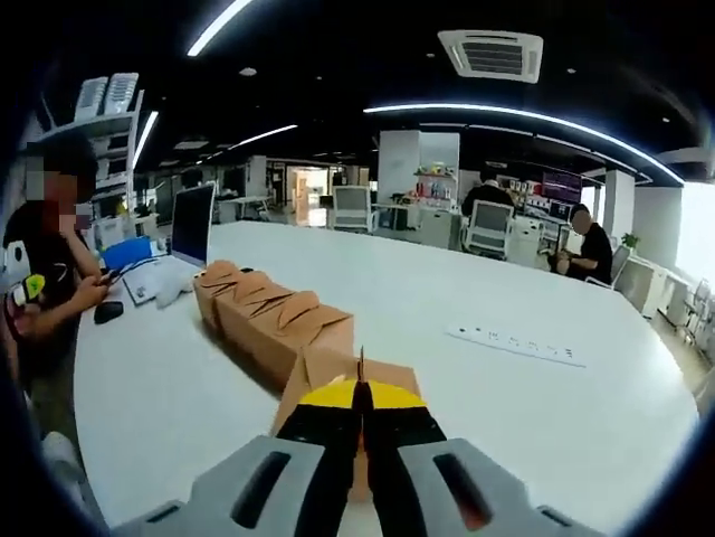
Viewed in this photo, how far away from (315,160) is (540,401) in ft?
18.76

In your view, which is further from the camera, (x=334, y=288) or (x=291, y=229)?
(x=291, y=229)

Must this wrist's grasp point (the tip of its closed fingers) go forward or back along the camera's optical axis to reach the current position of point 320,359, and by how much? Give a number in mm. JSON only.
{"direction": "forward", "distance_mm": 29}

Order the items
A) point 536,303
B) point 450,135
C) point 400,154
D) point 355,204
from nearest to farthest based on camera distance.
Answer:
point 536,303, point 355,204, point 450,135, point 400,154

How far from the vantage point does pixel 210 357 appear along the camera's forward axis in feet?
0.95

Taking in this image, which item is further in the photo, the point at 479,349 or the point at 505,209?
the point at 505,209

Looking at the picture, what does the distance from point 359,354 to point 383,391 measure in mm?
249

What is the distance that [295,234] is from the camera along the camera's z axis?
1.11 metres

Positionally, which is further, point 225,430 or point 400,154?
point 400,154

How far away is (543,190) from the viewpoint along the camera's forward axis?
7.314 feet

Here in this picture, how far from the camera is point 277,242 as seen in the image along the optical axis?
3.170 feet

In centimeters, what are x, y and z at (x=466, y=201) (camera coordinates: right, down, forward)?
(115.3, -75.1, 233.7)

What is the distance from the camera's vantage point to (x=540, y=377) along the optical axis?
0.26 m

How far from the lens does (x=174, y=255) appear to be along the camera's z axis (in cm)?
68.4

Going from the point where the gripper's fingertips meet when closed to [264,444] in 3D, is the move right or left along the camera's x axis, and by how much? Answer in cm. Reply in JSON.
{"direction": "left", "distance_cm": 4.1}

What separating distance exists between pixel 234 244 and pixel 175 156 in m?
5.74

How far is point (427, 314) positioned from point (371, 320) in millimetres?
115

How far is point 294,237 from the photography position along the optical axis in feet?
3.44

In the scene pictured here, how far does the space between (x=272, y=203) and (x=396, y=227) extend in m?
3.02

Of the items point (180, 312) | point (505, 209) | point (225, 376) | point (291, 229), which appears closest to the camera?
point (225, 376)

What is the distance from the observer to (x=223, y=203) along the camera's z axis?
16.143 feet

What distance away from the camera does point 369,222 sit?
8.989 ft

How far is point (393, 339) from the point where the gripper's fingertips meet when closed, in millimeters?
258

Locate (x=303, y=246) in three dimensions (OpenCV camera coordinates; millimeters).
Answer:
(-228, -91, 896)

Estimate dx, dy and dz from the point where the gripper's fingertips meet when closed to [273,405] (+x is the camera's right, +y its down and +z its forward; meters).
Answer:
(-0.117, 0.106, 0.105)

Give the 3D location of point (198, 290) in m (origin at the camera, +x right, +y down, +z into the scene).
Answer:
(-0.285, 0.035, 0.338)

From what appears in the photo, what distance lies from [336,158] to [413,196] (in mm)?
2524
